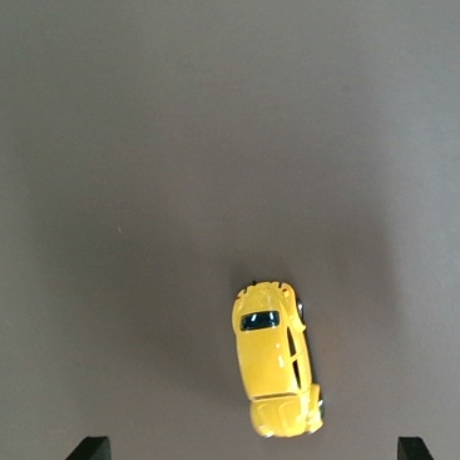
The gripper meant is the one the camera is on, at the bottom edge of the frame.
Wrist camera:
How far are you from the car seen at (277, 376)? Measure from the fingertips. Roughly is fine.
14 cm.
